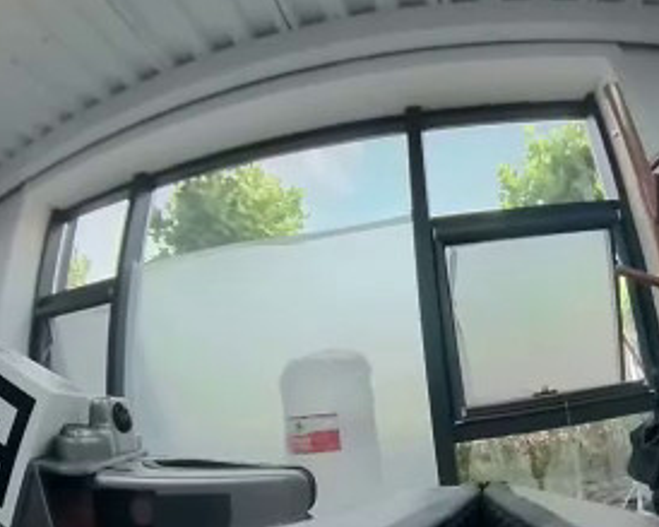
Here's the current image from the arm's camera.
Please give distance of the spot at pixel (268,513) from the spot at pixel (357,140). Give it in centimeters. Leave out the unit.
185.7

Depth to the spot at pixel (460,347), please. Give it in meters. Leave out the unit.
1.450

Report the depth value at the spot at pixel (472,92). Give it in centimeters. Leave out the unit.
160.4

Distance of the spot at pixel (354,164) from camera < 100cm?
no

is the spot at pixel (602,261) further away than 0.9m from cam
yes

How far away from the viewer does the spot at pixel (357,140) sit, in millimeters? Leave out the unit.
1859

